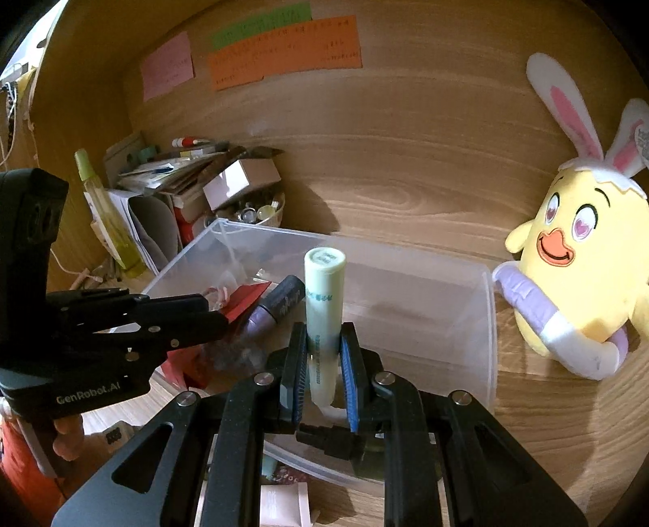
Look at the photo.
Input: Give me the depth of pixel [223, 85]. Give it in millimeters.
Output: Around 251 millimeters
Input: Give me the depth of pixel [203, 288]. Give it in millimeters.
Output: Around 238 millimeters
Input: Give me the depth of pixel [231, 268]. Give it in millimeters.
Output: Around 269 millimeters
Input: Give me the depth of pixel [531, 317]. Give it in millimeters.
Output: Around 128 millimeters
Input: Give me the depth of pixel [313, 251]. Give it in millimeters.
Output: Around 100 millimeters
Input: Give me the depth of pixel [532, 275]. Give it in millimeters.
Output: Around 149 millimeters
